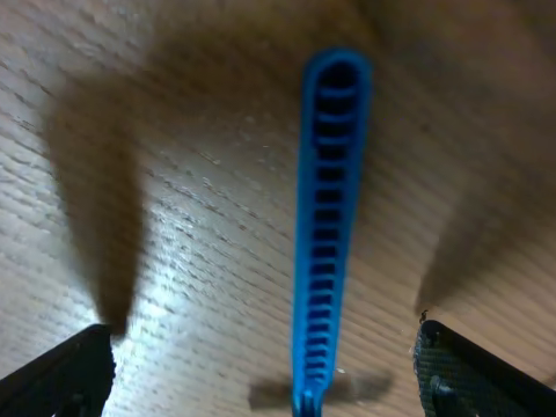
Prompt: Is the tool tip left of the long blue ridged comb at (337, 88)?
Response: yes

